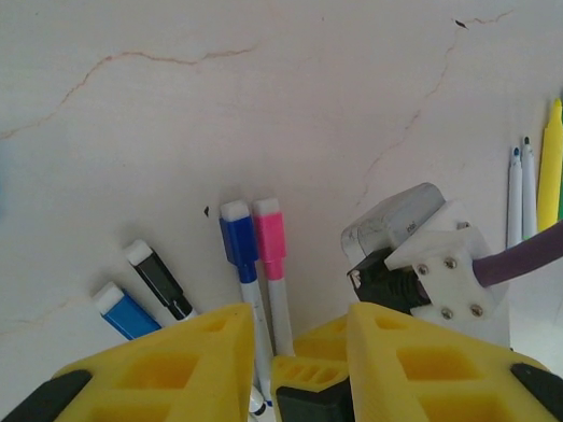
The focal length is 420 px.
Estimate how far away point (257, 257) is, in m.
0.21
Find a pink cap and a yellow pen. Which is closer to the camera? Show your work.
Pink cap: at (265, 209), depth ~ 21.4 cm
Yellow pen: at (554, 135), depth ~ 35.4 cm
Depths: 21.4 < 35.4
Closer to the camera: pink cap
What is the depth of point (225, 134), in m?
0.21
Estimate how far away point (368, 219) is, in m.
0.14
